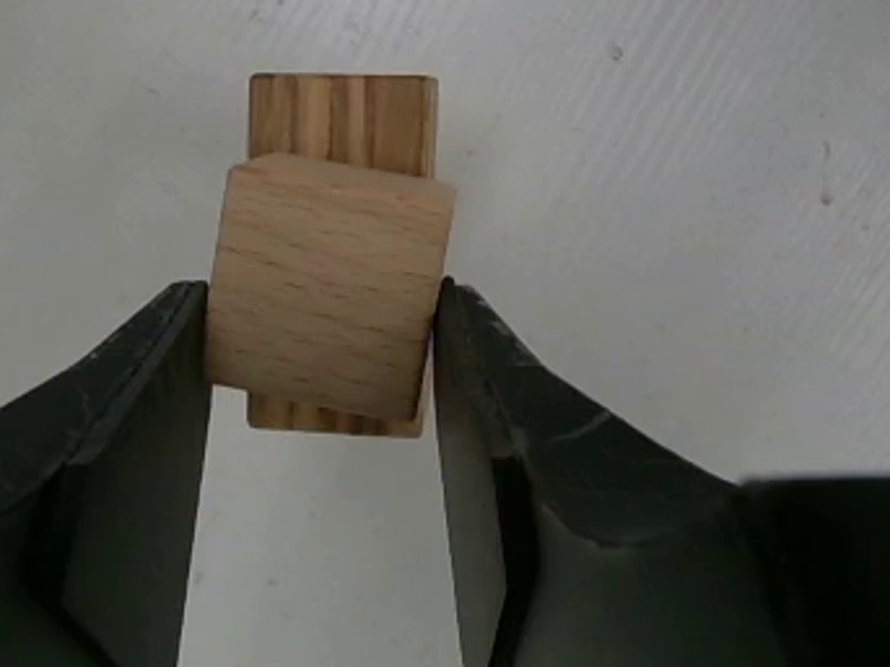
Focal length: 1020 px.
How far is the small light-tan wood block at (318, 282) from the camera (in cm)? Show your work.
True size ≈ 3.0 cm
Endpoints: (213, 264), (435, 304)
Size in the image = √((435 - 213)² + (304 - 264)²) = 226 px
Depth = focal length × true size / size in the image = 1020 × 3.0 / 226 = 13.5 cm
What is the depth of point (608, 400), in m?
0.267
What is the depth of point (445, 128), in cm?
26.5
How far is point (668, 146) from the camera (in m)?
0.258
